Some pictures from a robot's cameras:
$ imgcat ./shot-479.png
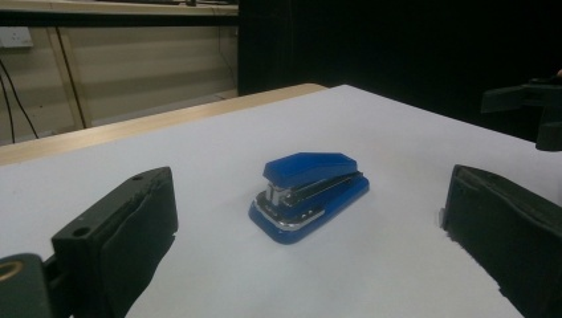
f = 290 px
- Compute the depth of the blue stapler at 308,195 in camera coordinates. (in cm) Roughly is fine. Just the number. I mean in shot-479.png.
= 26
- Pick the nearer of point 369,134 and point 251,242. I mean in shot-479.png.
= point 251,242
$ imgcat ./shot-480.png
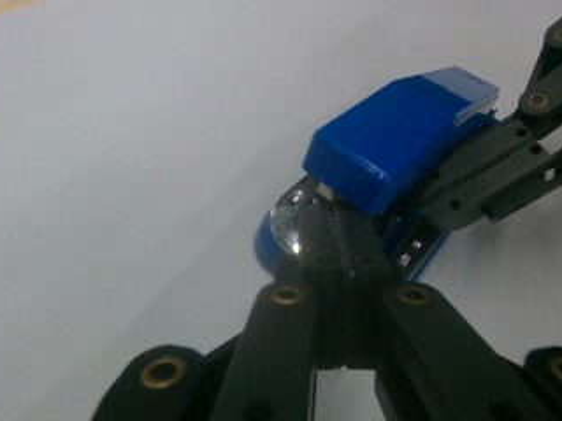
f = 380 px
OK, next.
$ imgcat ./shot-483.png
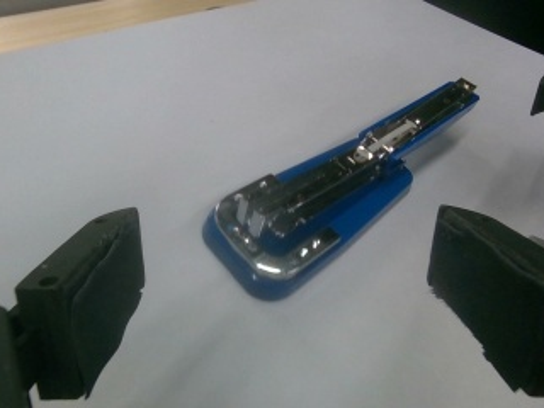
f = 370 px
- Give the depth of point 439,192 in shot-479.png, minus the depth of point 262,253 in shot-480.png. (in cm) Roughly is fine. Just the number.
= 19
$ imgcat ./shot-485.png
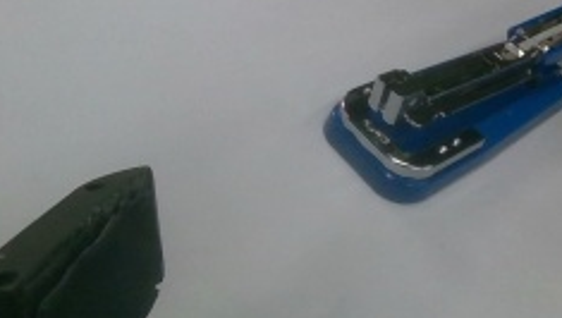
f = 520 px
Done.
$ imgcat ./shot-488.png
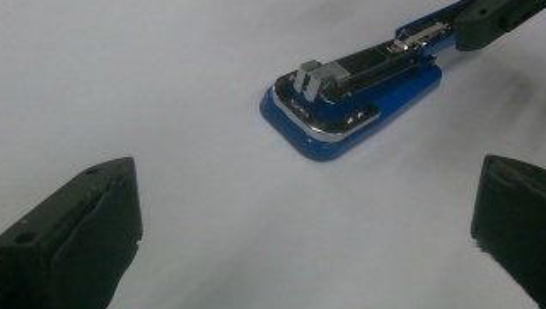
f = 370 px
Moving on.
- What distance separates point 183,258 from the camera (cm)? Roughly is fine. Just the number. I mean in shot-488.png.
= 16
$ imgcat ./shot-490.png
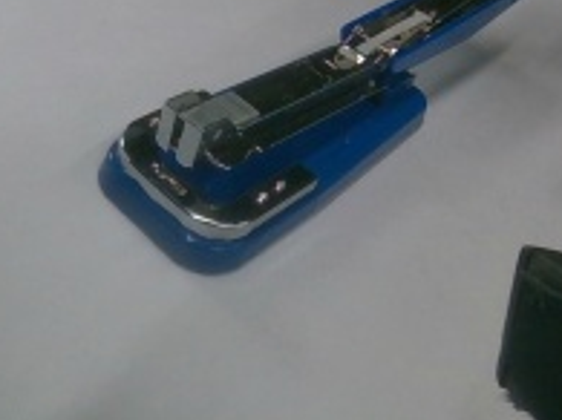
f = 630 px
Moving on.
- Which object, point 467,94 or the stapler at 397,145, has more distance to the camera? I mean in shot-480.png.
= point 467,94
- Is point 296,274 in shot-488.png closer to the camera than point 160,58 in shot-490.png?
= yes
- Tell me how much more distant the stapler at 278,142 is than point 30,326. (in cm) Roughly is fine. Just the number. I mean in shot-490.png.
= 4
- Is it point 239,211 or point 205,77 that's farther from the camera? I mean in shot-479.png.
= point 205,77
